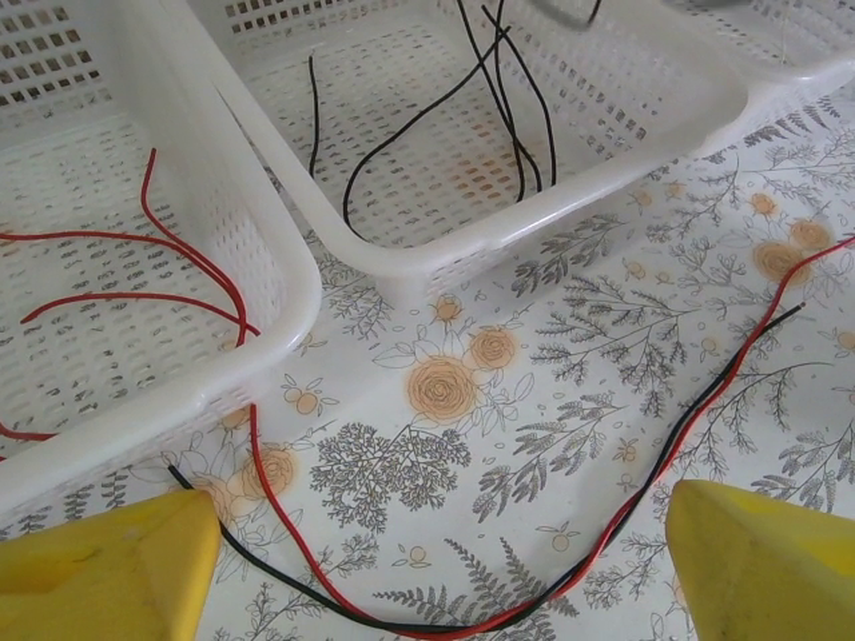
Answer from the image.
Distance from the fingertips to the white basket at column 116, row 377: two hundred seventy-two millimetres.
